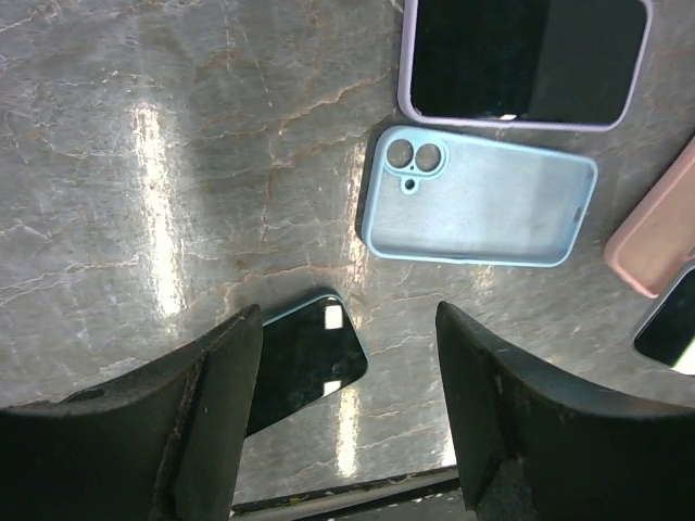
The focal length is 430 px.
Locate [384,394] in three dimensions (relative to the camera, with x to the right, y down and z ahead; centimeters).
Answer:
(2.2, 9.5, 30.5)

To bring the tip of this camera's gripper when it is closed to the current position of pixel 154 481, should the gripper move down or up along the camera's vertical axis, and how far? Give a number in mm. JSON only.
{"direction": "down", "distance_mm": 18}

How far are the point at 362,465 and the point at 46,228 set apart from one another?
26.1 cm

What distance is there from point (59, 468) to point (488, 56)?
0.24 metres

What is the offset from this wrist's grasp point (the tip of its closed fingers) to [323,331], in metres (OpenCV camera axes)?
(-0.017, 0.024, 0.114)

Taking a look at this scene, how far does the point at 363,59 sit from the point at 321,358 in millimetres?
176

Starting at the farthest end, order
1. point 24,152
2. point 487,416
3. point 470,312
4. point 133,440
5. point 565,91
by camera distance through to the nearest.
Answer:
point 470,312 > point 565,91 > point 24,152 > point 487,416 > point 133,440

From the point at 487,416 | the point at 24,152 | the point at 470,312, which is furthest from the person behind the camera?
the point at 470,312

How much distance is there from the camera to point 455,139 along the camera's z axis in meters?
0.24

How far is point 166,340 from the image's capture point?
9.62 inches

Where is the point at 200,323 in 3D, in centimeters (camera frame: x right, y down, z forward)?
(-8.9, 3.6, 24.7)

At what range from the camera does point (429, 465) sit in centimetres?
34.6

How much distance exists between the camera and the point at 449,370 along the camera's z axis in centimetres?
13.3

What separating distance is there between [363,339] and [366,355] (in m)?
0.01

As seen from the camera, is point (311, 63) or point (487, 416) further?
point (311, 63)

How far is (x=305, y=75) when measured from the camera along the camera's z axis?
0.21 meters

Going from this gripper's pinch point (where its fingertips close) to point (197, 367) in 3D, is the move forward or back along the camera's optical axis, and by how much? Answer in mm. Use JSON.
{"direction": "back", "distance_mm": 58}

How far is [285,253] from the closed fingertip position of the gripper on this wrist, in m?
0.11

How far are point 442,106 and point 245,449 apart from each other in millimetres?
251

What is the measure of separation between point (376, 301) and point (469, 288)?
6.8 cm

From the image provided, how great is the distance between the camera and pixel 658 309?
0.22m

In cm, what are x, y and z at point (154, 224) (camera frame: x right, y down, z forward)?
(-10.3, -2.0, 22.0)

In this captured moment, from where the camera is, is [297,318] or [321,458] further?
[321,458]

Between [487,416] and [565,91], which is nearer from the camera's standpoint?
[487,416]

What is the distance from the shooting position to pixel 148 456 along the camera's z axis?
0.221ft

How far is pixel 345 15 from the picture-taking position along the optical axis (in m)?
0.21

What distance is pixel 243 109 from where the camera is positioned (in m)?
0.21
